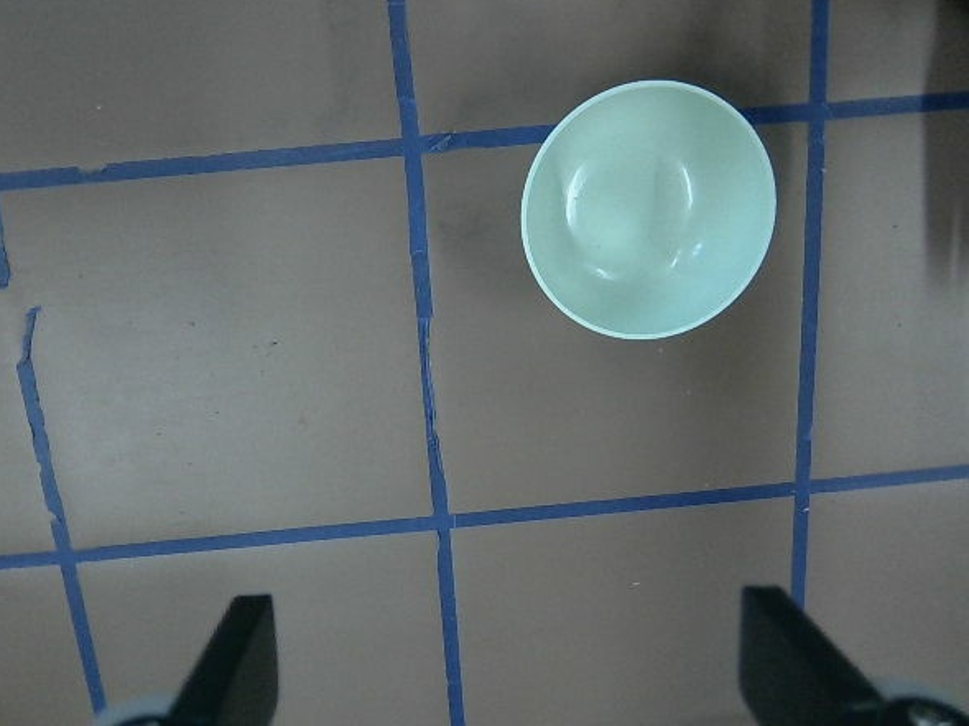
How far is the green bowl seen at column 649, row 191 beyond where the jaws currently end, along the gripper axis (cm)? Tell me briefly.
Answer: Approx. 30.5 centimeters.
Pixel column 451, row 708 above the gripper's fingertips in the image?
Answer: No.
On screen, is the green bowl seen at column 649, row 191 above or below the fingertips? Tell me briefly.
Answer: The green bowl seen at column 649, row 191 appears above the fingertips in the photo.
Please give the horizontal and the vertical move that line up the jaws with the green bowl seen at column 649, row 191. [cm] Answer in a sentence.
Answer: 10.7 centimeters right and 10.7 centimeters up should do it.
